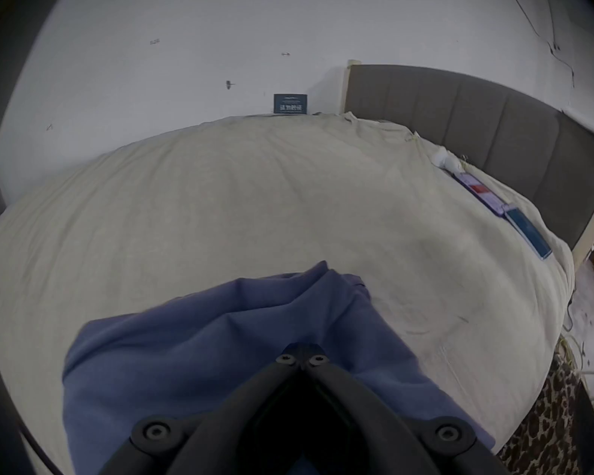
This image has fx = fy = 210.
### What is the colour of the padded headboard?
The padded headboard is grey.

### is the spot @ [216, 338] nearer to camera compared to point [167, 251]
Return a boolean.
true

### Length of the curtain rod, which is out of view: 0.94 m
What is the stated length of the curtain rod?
The stated length of the curtain rod is 0.94 m.

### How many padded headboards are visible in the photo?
One headboard

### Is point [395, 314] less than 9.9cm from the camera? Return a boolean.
false

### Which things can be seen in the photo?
The photo shows a bed with a pale sheet, a padded headboard, a piece of folded fabric, phone-like devices, a small dark card-like object, a wall and a black gripper.

